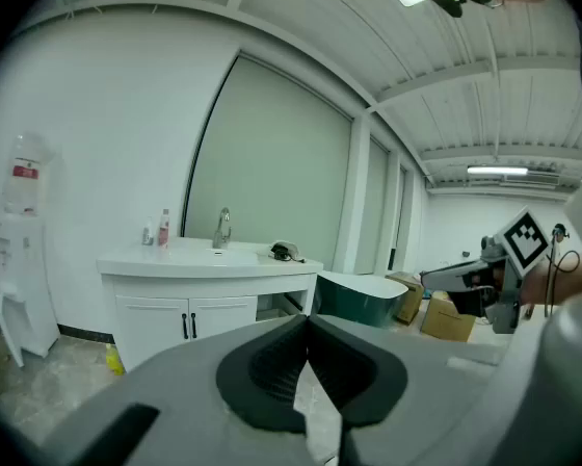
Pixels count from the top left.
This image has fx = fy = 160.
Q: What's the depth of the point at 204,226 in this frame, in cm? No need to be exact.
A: 108
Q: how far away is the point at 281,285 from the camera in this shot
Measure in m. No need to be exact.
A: 0.74
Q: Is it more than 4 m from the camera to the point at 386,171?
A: no
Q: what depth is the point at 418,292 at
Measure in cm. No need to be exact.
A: 141
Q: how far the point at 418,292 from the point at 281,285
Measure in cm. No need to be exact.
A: 172
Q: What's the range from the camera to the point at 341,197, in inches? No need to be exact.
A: 71
